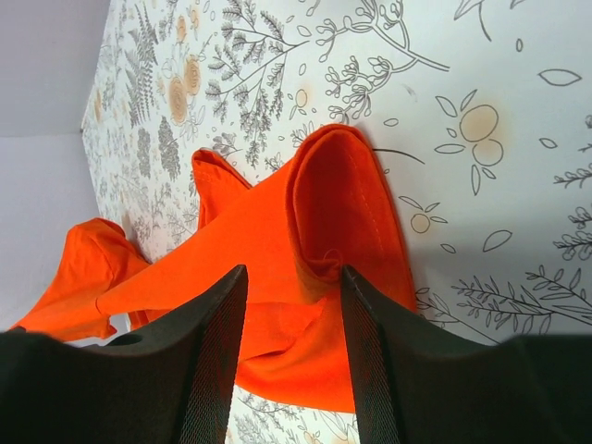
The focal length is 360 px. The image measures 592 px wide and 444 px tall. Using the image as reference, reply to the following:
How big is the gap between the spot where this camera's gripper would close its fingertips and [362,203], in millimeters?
43

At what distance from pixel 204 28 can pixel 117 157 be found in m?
0.36

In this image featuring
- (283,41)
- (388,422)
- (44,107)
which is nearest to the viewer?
(388,422)

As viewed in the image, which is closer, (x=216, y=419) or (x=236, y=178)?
(x=216, y=419)

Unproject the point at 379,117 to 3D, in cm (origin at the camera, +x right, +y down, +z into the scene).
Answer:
(3.4, -4.4, 14.8)

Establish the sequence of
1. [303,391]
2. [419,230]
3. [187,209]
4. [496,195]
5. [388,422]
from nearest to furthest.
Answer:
[388,422]
[496,195]
[419,230]
[303,391]
[187,209]

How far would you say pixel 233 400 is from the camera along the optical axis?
1.139 ft

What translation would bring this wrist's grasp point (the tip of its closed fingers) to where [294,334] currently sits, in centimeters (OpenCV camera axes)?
(0.0, 4.4, 6.2)

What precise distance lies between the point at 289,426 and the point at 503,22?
0.883 feet

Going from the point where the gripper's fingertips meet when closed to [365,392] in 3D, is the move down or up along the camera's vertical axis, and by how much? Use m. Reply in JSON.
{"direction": "down", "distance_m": 0.023}

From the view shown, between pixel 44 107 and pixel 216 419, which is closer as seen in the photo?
pixel 216 419

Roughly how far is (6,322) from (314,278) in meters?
0.83

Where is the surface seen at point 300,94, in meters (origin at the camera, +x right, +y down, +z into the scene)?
(0.002, -0.067, 0.185)

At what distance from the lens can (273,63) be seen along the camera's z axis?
0.20 m

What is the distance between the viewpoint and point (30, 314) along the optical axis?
47.6 cm

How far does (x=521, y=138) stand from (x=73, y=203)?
0.92 metres

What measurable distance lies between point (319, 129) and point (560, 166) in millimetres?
85

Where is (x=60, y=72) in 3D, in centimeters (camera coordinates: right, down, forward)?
(-39.6, -25.8, 60.3)

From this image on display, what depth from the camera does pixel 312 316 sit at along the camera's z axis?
0.661 ft

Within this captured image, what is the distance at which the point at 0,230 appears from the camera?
2.425 ft

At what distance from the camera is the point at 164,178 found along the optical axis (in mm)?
385

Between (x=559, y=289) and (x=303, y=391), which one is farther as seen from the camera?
(x=303, y=391)

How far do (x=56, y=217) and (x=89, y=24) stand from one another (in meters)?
0.46

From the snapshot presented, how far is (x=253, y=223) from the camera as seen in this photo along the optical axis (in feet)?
0.72

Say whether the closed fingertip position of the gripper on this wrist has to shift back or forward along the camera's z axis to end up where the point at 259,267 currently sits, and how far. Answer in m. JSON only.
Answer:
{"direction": "forward", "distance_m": 0.065}

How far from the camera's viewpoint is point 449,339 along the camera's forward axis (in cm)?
7.5

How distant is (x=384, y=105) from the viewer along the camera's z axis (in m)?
0.14
